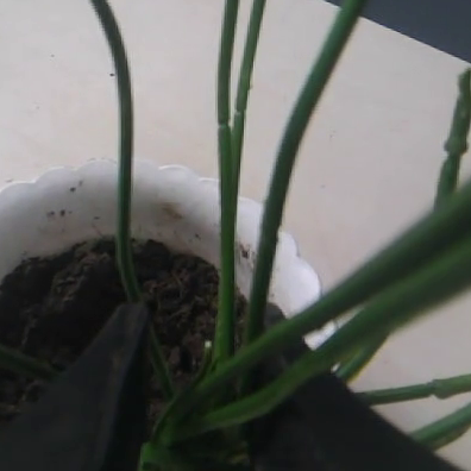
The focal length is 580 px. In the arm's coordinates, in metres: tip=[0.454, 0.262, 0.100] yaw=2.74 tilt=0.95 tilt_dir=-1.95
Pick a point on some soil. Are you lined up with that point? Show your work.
Soil: at (77, 311)
Where the gripper would land if lowered vertically: (196, 456)
Offset right in the image: about -0.040 m
Offset up in the image: about 0.034 m
Image right, in the arm's axes = (cos(yaw), sin(yaw)) = (cos(2.74), sin(2.74)) = (-0.920, 0.391)
Image up, in the arm's axes = (-sin(yaw), cos(yaw)) = (-0.391, -0.920)
Move = offset right * image right + offset up * image up = -0.040 * (-0.920, 0.391) + 0.034 * (-0.391, -0.920) = (0.024, -0.047) m
Goal = tip + move = (0.454, 0.262) + (0.024, -0.047) = (0.478, 0.215) m
Length of the move = sqrt(0.024^2 + (-0.047)^2) = 0.053 m
Lined up (within 0.02 m)? 0.053 >= 0.02, so no
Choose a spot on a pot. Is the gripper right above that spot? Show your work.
Pot: at (61, 198)
Where the gripper would land if lowered vertically: (196, 456)
Offset right in the image: about -0.046 m
Offset up in the image: about 0.065 m
Image right, in the arm's axes = (cos(yaw), sin(yaw)) = (cos(2.74), sin(2.74)) = (-0.920, 0.391)
Image up, in the arm's axes = (-sin(yaw), cos(yaw)) = (-0.391, -0.920)
Move = offset right * image right + offset up * image up = -0.046 * (-0.920, 0.391) + 0.065 * (-0.391, -0.920) = (0.017, -0.078) m
Goal = tip + move = (0.454, 0.262) + (0.017, -0.078) = (0.471, 0.184) m
Length of the move = sqrt(0.017^2 + (-0.078)^2) = 0.080 m
Lined up (within 0.02 m)? 0.080 >= 0.02, so no
